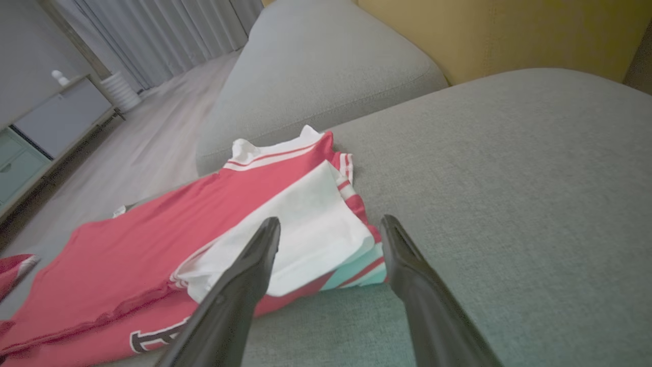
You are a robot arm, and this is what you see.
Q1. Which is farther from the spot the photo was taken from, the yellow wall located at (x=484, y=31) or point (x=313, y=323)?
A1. the yellow wall located at (x=484, y=31)

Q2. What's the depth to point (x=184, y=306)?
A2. 0.192 metres

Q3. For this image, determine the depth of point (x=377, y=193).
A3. 0.226 metres

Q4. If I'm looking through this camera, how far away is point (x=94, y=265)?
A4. 0.288 metres

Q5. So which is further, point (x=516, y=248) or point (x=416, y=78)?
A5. point (x=416, y=78)

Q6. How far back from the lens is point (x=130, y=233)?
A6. 0.310 metres

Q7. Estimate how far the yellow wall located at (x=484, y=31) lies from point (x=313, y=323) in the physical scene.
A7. 0.493 metres

